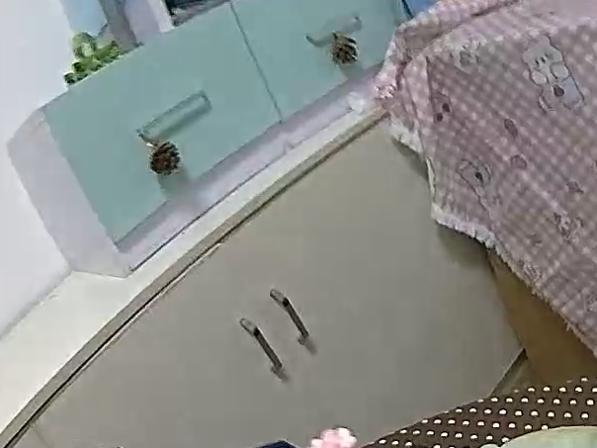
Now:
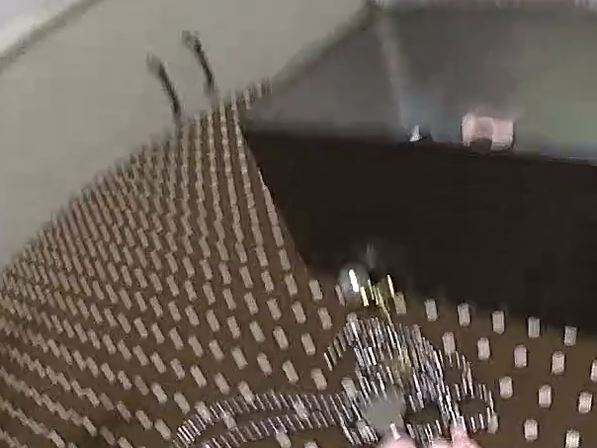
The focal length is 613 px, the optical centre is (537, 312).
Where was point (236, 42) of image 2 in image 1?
[322, 292]
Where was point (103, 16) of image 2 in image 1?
[191, 287]
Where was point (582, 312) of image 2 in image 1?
out of view
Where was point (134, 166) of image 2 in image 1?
out of view
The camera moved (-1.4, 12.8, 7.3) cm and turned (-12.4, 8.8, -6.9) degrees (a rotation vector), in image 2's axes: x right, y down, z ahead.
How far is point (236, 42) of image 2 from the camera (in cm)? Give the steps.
Match in image 1: (322, 292)
Lens distortion: too large to triangulate
Depth by eye ≈ 78.1 cm
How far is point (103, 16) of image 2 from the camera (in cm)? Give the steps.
Match in image 1: (191, 287)
Lens distortion: too large to triangulate
Depth by eye ≈ 56.6 cm
